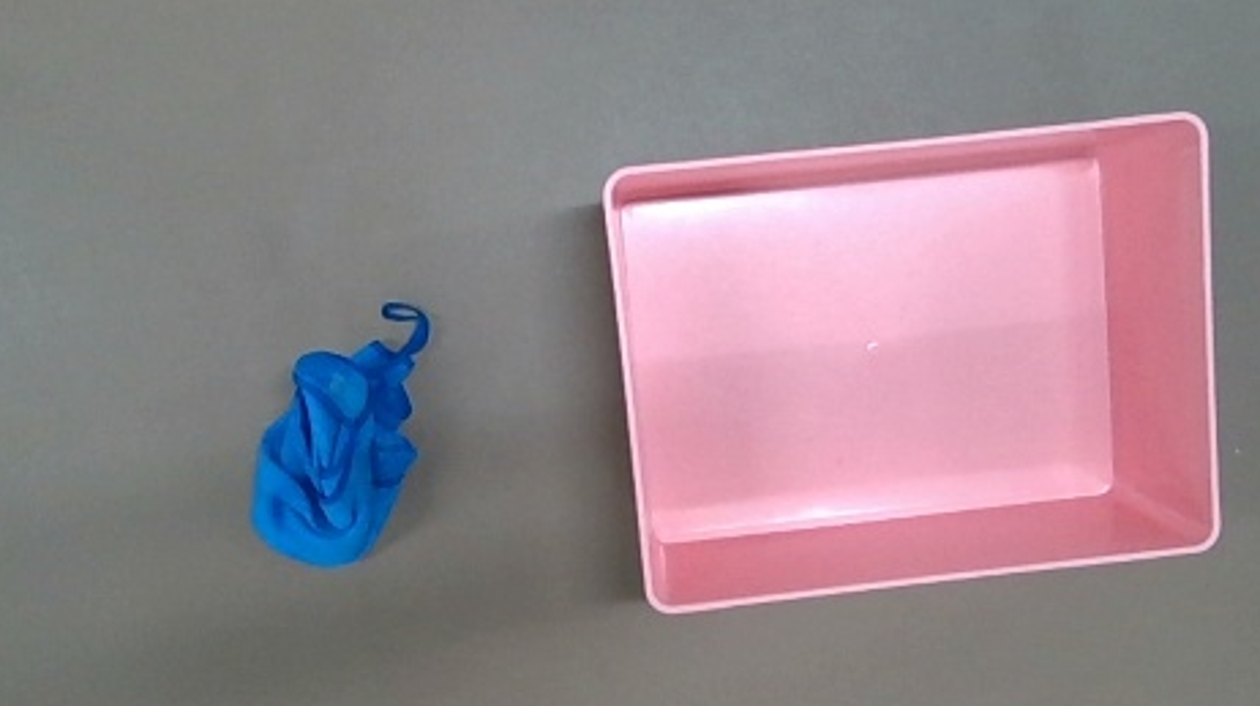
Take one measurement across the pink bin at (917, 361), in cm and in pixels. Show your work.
Physical span ≈ 33.2 cm
Edge pixels: (629, 392), (1209, 334)
Span in the image = √((1209 - 629)² + (392 - 334)²) = 583 px
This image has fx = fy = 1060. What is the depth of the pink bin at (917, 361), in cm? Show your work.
Depth = focal length · physical span / span in the image = 1060 · 33.2 / 583 = 60.4 cm
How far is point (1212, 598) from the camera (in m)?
0.691
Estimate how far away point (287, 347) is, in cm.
65.2
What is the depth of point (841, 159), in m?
0.576
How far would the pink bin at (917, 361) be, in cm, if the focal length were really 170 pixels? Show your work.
Depth = focal length · physical span / span in the image = 170 · 33.2 / 583 = 9.7 cm
